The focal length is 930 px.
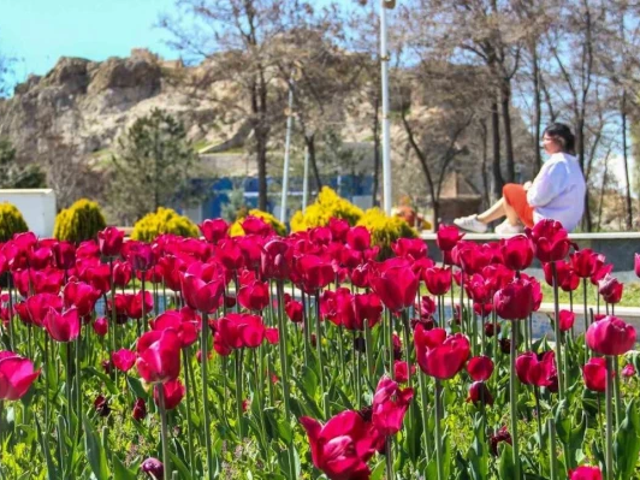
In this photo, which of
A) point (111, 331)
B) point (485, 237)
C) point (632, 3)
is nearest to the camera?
point (111, 331)

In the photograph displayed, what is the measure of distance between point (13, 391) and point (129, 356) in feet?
3.94

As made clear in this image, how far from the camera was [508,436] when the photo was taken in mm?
2740

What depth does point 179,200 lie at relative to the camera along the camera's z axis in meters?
55.0

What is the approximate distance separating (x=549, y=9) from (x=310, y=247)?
71.5 feet

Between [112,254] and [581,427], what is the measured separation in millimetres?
2522

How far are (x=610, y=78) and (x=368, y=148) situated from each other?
144 ft

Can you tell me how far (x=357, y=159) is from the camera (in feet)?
204

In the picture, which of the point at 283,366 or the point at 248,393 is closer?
the point at 283,366

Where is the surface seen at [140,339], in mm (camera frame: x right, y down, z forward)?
(-384, 213, 1975)

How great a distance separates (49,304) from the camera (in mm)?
2838

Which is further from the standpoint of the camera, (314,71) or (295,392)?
(314,71)

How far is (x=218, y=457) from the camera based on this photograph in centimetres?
299

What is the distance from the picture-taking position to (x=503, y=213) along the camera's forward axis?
991cm

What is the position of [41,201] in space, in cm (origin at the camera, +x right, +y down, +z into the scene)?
(-634, -88, 2099)

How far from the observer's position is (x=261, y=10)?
30.2 meters

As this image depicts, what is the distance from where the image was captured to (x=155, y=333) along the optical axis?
1.98 meters

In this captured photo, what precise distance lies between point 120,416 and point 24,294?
73cm

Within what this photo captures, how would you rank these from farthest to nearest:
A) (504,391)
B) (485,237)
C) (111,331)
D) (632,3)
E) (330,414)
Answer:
(632,3), (485,237), (111,331), (504,391), (330,414)

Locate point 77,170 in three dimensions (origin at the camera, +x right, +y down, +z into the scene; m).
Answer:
(-13.17, -3.79, 50.13)

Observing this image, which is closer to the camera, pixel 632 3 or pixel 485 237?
pixel 485 237

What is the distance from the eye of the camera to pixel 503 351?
3933 millimetres

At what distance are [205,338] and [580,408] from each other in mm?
1691
